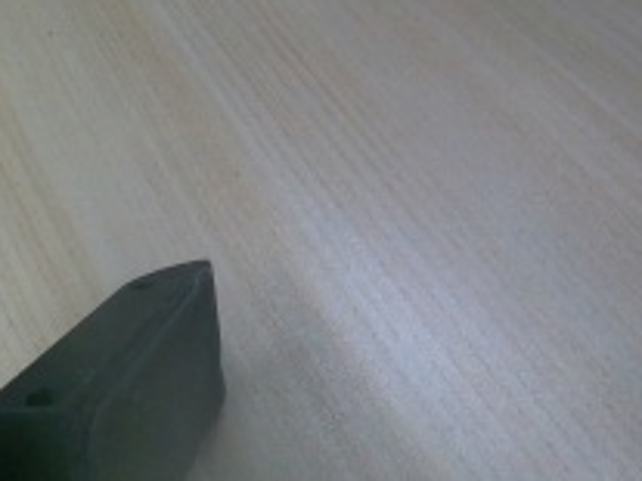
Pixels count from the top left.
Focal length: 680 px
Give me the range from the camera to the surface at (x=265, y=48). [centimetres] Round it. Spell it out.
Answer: fourteen centimetres
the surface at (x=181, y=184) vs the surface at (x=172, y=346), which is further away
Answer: the surface at (x=181, y=184)
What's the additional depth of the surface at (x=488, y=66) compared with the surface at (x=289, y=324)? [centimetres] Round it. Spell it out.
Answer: two centimetres
